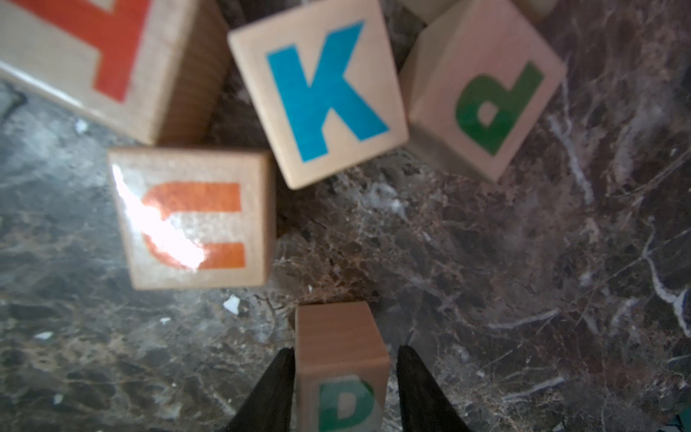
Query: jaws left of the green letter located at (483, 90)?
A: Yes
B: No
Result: A
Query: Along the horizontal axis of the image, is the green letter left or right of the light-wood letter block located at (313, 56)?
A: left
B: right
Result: B
